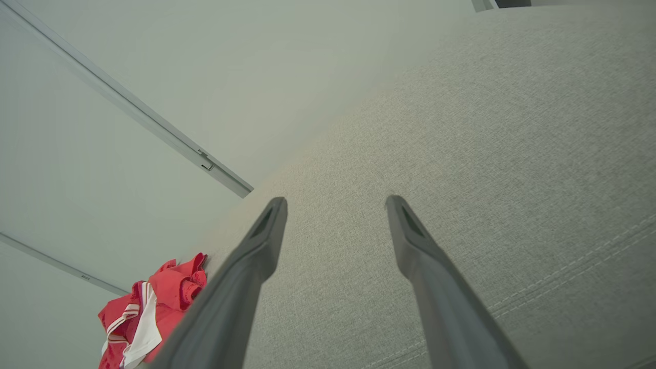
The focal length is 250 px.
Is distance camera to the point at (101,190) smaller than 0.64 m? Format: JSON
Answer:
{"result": false}
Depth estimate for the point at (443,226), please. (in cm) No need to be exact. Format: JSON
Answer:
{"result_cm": 22}
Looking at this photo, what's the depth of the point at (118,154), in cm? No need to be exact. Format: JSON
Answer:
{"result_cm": 85}
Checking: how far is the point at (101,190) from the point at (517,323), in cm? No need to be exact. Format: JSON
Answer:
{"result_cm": 123}
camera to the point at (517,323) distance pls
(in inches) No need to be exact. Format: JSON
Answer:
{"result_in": 7}
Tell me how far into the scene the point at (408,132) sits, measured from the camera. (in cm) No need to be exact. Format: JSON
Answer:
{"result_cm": 32}
